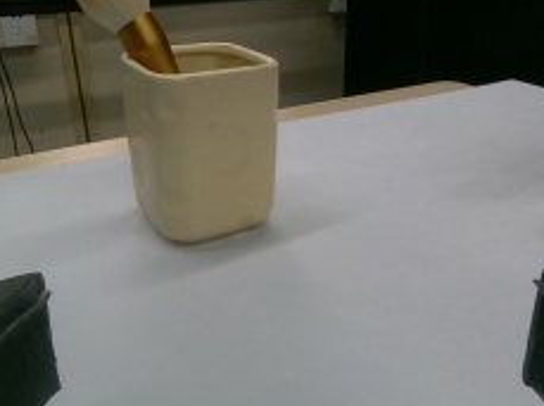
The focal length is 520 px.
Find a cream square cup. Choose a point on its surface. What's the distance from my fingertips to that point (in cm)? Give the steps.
Where the fingertips would meet: pixel (282, 293), depth: about 11.4 cm
Cream square cup: pixel (200, 112), depth: about 28.9 cm
Ahead = object depth - fingertip depth = 28.9 - 11.4 = 17.5 cm
Right of the fingertips: about -3.1 cm
Down from the fingertips: about -9.0 cm
Total distance = sqrt(ahead^2 + right^2 + down^2) = sqrt(17.5^2 + (-3.1)^2 + (-9.0)^2) = 19.9 cm
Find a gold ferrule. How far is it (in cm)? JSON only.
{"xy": [141, 34], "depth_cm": 30.6}
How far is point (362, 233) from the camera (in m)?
0.351
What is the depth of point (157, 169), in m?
0.310
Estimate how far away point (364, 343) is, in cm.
26.0
